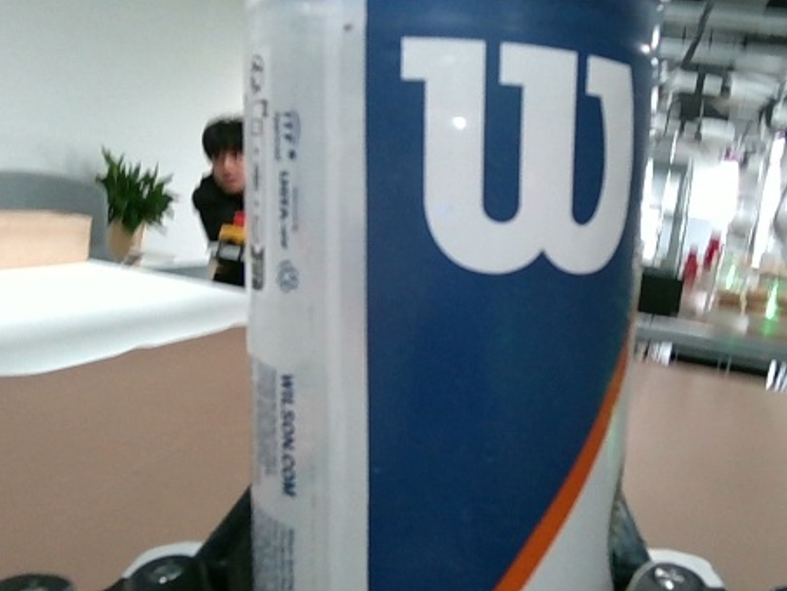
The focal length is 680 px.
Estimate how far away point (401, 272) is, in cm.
8.5
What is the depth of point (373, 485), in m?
0.089
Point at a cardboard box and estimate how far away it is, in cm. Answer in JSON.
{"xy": [4, 239], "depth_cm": 115.4}
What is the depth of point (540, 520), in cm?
9.4
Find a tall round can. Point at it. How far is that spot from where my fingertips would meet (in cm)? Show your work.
Where the fingertips would meet: pixel (436, 529), depth ≈ 16.4 cm
Tall round can: pixel (457, 35), depth ≈ 8.0 cm
Forward = object depth - fingertip depth = 8.0 - 16.4 = -8.4 cm
Right of the fingertips ≈ 0.8 cm
Down from the fingertips ≈ -9.1 cm
Distance = √(forward² + right² + down²) = √((-8.4)² + 0.8² + (-9.1)²) = 12.4 cm
